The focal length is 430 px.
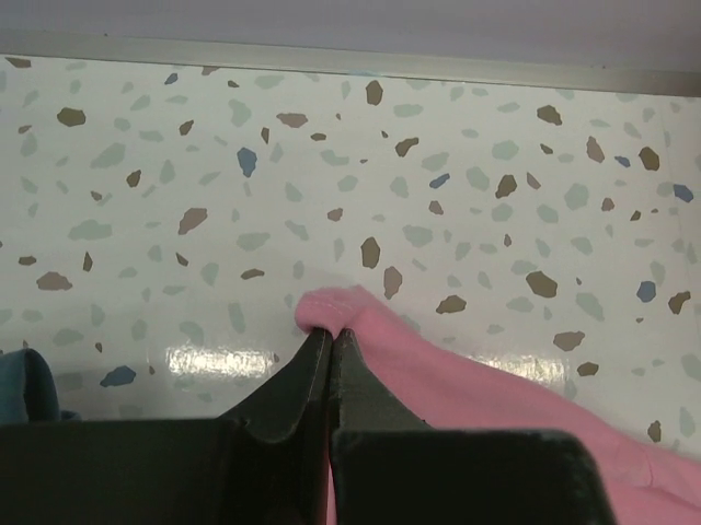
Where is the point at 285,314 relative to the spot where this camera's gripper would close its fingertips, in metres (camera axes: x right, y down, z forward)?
(-0.036, 0.005, 0.112)

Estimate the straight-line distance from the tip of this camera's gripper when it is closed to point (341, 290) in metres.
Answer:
0.117

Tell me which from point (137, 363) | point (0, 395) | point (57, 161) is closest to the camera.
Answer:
point (0, 395)

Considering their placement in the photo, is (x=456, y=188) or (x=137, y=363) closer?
(x=137, y=363)

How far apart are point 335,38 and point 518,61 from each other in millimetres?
137

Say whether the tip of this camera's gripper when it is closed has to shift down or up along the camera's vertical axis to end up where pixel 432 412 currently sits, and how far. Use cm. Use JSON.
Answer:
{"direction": "down", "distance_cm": 5.9}

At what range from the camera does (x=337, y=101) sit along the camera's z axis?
30.0 centimetres

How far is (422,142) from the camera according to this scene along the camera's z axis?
29.5cm

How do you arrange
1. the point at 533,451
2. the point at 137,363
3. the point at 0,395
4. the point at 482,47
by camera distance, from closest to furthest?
the point at 533,451
the point at 0,395
the point at 137,363
the point at 482,47

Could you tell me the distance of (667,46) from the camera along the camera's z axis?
30.1 centimetres

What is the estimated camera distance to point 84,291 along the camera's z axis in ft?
0.844

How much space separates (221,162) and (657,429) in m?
0.320

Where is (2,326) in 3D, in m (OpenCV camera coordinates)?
(-0.210, 0.036, 0.249)

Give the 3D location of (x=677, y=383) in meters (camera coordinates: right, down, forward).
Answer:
(0.198, 0.073, 0.262)

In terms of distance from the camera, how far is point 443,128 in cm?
29.8

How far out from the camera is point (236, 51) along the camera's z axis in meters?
0.306

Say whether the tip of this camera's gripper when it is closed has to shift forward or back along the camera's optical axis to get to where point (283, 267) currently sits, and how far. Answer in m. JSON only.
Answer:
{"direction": "forward", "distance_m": 0.119}

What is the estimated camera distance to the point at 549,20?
28.1 cm

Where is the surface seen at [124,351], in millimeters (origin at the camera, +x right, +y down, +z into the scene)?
(-137, 50, 250)

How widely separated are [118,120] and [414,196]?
20.7 cm

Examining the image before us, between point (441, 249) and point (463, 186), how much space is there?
0.158 feet

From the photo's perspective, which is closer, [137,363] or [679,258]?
[137,363]

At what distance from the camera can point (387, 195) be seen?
28.4 cm

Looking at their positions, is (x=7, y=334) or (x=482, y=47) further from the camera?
(x=482, y=47)

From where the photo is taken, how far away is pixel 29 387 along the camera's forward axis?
6.65 inches

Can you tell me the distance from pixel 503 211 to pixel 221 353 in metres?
0.201

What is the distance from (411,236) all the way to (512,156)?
0.309ft
